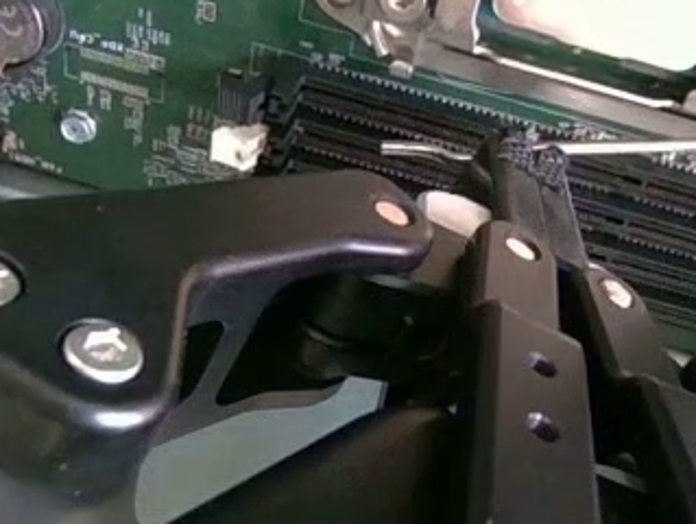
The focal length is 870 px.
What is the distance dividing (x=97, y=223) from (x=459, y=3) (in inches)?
3.41

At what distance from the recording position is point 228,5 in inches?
6.70

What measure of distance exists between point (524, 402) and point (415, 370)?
1.18 inches

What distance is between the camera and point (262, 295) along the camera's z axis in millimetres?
98

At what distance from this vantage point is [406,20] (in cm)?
15.5

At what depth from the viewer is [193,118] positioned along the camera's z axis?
7.44 inches

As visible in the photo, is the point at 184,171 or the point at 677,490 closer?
the point at 677,490

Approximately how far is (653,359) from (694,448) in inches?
0.99

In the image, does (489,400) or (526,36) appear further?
(526,36)

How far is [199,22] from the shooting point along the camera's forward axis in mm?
174

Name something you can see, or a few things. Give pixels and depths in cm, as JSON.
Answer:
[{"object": "thin silver locking lever", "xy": [692, 143], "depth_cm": 16.0}]

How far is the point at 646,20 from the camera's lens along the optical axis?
0.469 feet

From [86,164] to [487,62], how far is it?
9.7 cm

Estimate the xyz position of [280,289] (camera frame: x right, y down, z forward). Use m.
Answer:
(-0.007, 0.003, 0.099)

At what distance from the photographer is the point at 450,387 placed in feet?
0.312

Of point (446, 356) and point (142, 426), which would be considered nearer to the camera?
point (142, 426)

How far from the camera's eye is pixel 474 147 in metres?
0.174

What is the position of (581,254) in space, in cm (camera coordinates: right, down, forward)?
(3.6, -0.1, 12.9)
